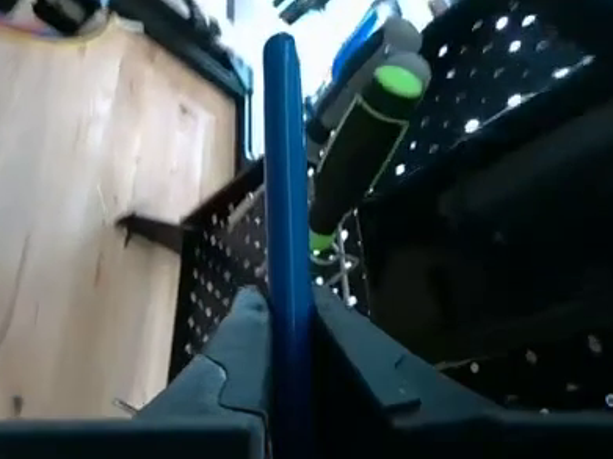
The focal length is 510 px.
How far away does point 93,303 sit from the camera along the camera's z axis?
16.36 inches

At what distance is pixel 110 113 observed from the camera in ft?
1.731

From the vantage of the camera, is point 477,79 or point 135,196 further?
point 135,196

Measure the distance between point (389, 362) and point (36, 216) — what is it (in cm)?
41.0

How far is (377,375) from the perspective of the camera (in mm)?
69

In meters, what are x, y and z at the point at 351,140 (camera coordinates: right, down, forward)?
(0.021, -0.042, 0.246)

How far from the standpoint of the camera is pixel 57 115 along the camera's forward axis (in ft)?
1.531

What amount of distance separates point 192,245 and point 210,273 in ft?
0.180

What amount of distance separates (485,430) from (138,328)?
44.2 cm

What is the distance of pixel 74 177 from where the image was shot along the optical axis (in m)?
0.454

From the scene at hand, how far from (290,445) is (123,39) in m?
0.619

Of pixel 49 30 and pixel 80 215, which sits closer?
pixel 80 215

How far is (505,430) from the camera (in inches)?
1.48

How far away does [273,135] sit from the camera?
9.9 centimetres

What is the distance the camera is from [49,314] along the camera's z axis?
38.0 centimetres

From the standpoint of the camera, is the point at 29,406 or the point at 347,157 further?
the point at 29,406

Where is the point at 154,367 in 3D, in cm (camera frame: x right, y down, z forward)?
(-13.5, 12.3, 44.0)

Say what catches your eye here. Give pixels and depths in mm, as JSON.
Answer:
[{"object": "perforated board", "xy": [496, 69], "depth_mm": 308}, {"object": "blue rod", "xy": [282, 223], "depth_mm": 94}, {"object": "green-handled driver", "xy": [367, 138], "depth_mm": 242}]
